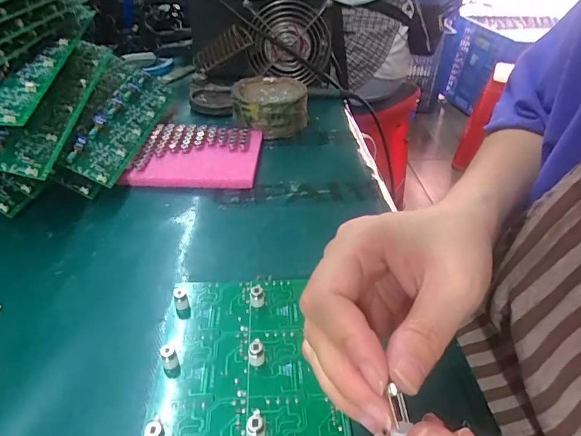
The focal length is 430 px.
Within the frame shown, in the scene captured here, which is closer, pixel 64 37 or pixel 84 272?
pixel 84 272

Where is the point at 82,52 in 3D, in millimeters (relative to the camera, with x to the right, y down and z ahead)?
(-215, -171, 451)

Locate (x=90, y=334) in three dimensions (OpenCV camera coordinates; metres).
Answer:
(-0.131, 0.077, 0.280)

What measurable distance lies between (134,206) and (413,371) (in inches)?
12.30

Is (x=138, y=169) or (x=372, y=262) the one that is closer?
(x=372, y=262)

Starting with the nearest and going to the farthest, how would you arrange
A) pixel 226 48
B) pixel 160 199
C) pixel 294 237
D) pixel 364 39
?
pixel 294 237 < pixel 160 199 < pixel 226 48 < pixel 364 39

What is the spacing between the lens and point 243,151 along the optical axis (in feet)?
1.502

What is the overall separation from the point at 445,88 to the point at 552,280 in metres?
2.129

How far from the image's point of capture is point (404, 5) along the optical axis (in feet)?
3.636

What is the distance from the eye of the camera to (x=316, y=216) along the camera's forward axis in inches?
15.42

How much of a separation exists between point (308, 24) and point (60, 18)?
290mm

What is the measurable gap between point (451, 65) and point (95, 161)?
206.3 centimetres

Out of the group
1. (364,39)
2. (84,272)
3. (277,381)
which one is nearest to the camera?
(277,381)

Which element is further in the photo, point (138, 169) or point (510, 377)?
point (138, 169)

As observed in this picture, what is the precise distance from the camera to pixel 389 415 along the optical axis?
159 mm

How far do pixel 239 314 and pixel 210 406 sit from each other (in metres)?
0.067

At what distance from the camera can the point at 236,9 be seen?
53.8cm

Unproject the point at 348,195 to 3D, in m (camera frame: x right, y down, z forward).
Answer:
(0.057, -0.022, 0.421)

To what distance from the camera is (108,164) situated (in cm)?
40.3

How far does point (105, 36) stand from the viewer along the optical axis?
723 mm

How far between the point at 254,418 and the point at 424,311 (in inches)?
4.15

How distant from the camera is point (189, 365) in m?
0.252

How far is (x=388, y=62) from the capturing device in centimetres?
109.0
